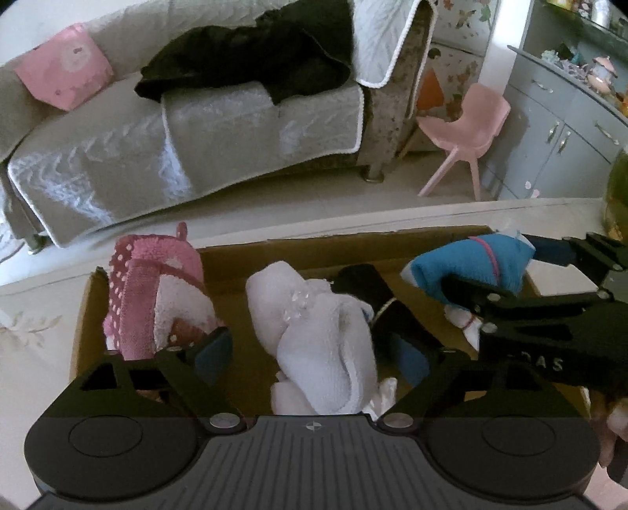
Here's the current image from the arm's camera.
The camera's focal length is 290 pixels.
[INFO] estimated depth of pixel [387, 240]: 21.5cm
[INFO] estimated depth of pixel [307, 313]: 13.7cm
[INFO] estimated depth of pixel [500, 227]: 30.4cm
